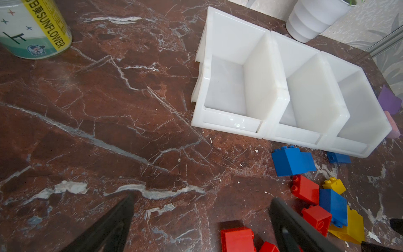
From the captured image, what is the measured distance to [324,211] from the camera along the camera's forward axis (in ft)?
0.703

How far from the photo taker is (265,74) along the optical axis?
0.774ft

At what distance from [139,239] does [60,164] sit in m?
0.124

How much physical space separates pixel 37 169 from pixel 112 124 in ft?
0.287

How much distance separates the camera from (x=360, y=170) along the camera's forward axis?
311mm

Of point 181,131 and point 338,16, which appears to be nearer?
point 181,131

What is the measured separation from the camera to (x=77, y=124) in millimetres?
188

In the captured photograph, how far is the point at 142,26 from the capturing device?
0.283m

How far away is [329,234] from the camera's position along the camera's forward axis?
235 millimetres

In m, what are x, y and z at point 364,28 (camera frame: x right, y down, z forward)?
(0.623, -0.347, 0.538)

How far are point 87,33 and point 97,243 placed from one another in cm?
30.4

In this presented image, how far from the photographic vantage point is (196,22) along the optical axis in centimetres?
33.6

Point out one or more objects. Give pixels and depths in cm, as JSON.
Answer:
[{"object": "marble table", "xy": [109, 109], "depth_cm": 20.7}]

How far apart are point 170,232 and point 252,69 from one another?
0.933ft

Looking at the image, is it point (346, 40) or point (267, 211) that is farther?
point (346, 40)

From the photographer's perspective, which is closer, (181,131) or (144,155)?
(144,155)

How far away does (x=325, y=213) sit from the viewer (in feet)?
0.693

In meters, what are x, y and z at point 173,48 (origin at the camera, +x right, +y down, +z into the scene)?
(-0.055, -0.144, 0.285)
